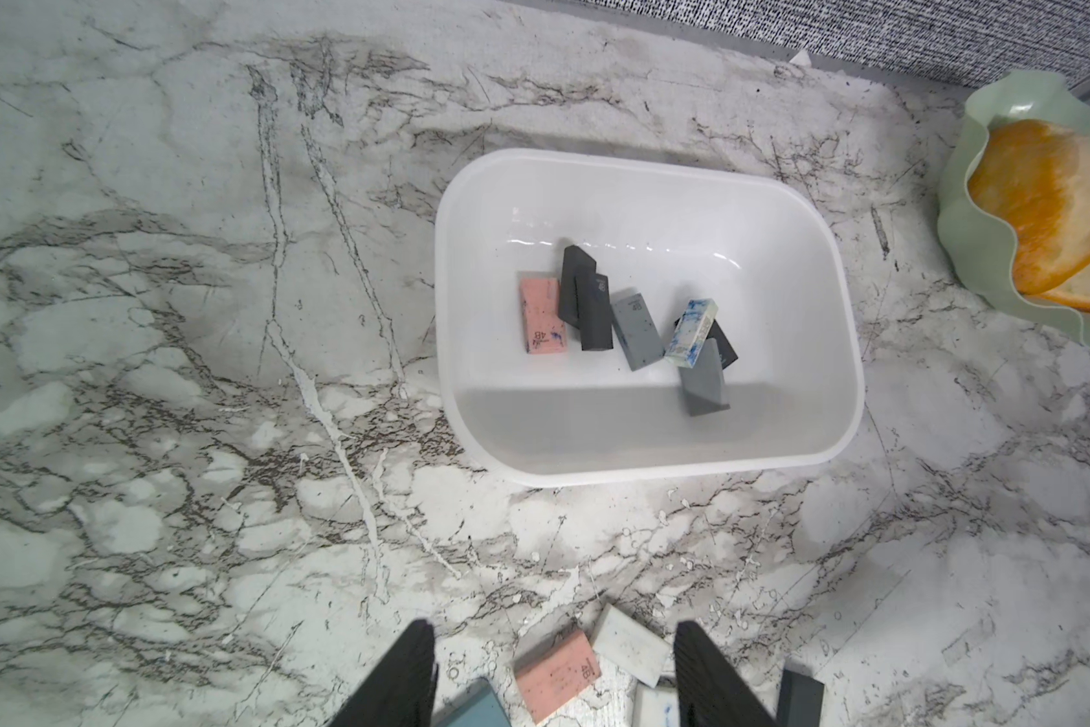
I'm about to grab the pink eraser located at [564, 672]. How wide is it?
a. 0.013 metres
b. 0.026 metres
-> b. 0.026 metres
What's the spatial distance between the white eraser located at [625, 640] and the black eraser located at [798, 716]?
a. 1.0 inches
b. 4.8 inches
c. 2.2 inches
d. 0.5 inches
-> b. 4.8 inches
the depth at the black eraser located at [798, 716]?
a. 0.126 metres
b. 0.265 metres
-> b. 0.265 metres
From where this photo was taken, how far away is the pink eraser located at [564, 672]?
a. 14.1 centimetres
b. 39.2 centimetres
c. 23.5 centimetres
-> c. 23.5 centimetres
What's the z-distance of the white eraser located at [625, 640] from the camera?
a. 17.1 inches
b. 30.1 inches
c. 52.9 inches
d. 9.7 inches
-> d. 9.7 inches
